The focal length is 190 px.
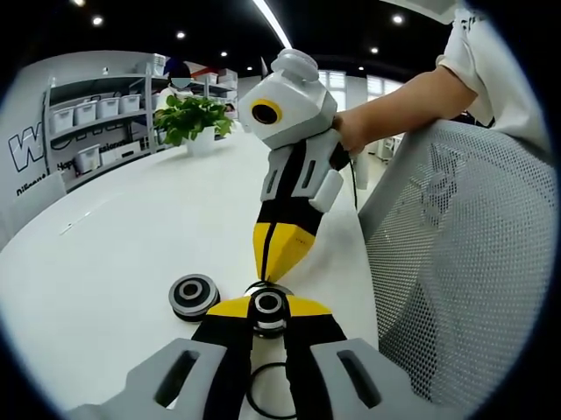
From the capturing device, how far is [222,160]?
629 mm

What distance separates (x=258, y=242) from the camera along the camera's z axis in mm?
153

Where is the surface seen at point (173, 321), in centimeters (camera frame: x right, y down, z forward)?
(-8.5, 9.0, 11.7)

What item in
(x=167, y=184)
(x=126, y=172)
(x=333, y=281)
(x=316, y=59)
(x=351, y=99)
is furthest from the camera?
(x=351, y=99)

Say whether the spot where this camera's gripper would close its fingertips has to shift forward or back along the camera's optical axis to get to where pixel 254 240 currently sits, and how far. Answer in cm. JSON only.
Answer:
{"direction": "forward", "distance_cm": 4.3}

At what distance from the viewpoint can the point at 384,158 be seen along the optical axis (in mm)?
4337

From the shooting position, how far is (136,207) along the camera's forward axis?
301 mm

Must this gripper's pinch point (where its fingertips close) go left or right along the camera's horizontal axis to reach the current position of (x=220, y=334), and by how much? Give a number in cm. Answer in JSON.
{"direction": "left", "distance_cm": 2.8}

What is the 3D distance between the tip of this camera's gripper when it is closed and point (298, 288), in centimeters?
4.5

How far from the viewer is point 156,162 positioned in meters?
0.729

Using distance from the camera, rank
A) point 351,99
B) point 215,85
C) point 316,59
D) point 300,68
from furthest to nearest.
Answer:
1. point 351,99
2. point 316,59
3. point 215,85
4. point 300,68

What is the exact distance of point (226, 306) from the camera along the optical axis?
9.2 cm

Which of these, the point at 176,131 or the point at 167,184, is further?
the point at 176,131

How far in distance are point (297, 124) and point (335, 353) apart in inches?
6.13

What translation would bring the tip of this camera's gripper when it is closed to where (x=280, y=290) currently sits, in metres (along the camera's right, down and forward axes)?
(0.000, 0.001, 0.019)

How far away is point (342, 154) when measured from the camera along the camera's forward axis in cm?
15.2

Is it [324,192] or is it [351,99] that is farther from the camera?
[351,99]

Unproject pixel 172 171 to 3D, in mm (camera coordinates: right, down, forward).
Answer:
(-350, -142, 541)

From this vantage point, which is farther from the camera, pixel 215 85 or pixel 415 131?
pixel 215 85

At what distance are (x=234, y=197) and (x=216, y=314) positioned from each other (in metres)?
0.268

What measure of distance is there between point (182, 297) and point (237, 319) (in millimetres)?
67

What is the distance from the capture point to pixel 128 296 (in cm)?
12.8

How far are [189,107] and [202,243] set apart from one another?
70.6 cm

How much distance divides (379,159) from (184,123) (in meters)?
5.122

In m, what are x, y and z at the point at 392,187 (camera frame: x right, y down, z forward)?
(0.169, -0.038, 0.232)

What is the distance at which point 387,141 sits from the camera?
4181 mm

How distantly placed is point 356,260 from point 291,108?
164mm
